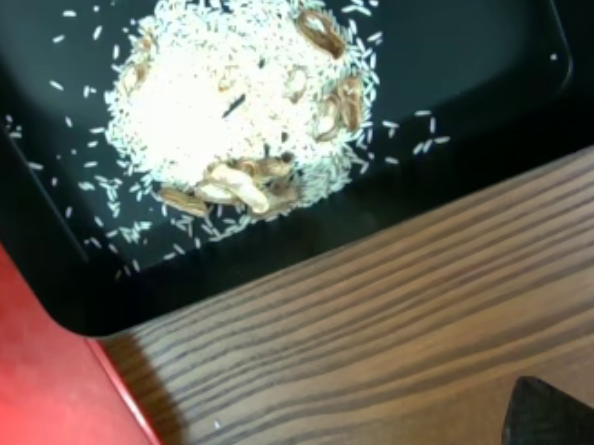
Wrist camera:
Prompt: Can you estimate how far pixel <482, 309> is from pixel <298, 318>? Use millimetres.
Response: About 93 mm, straight-line.

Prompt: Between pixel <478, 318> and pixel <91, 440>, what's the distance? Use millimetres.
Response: Just about 234 mm.

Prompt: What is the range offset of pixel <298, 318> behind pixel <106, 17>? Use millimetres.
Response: It's 67 mm farther away.

